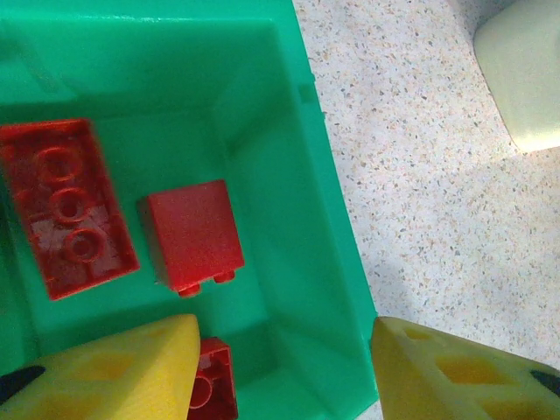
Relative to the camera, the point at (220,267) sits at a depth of 14.0cm.
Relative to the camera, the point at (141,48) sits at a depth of 10.9cm.
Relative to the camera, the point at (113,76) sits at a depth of 12.0cm.
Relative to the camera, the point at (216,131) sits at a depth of 17.5cm.
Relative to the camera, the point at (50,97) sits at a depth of 12.1cm.
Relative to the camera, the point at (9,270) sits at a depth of 12.8cm.
